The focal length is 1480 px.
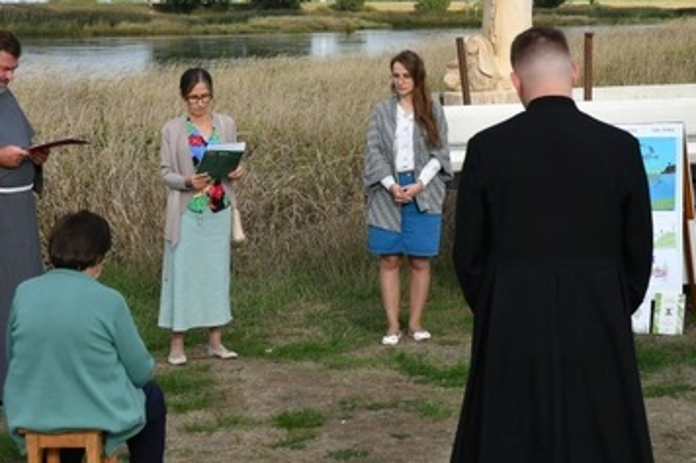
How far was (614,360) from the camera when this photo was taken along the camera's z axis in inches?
172

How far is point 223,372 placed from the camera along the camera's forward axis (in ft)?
29.5

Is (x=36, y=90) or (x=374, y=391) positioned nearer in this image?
(x=374, y=391)

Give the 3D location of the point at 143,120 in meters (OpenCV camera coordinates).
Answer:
(-2.09, -1.14, 15.12)

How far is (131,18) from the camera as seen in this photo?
46.9 metres

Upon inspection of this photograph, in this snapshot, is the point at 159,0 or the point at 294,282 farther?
the point at 159,0

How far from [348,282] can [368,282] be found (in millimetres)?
159

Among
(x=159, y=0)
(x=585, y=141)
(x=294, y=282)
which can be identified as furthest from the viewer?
(x=159, y=0)

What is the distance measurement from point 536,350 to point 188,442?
3558mm

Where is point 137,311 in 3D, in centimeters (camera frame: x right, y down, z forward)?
(-150, 57, 1064)

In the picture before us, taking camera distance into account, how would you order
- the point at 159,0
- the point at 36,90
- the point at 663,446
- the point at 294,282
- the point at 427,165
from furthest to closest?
the point at 159,0
the point at 36,90
the point at 294,282
the point at 427,165
the point at 663,446

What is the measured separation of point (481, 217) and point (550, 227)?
0.72 ft

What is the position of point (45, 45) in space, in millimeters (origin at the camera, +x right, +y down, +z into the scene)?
(-7398, -4553, 36236)

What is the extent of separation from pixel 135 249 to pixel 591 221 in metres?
8.28

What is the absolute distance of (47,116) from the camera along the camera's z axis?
1547cm

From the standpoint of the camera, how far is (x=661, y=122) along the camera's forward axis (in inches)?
410

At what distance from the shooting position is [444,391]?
8.41 meters

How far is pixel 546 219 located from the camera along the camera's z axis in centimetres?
433

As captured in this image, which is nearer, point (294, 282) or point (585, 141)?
point (585, 141)

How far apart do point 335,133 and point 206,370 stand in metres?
5.66

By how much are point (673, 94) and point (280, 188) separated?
373cm

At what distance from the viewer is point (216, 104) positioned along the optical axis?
54.6 ft

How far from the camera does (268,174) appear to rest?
1343cm
